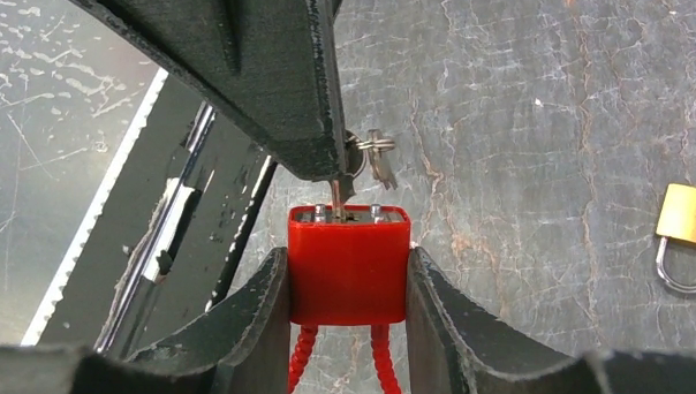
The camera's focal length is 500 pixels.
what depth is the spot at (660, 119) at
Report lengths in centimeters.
The camera is 29.5cm from the spot at (660, 119).

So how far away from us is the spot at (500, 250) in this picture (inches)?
Looks like 11.4in.

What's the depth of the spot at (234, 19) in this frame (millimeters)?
Approximately 113mm.

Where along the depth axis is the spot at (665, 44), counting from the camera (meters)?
About 0.311m from the camera.

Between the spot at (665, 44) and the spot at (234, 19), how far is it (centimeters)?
That's roughly 30.7cm.

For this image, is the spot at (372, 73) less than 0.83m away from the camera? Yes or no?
yes

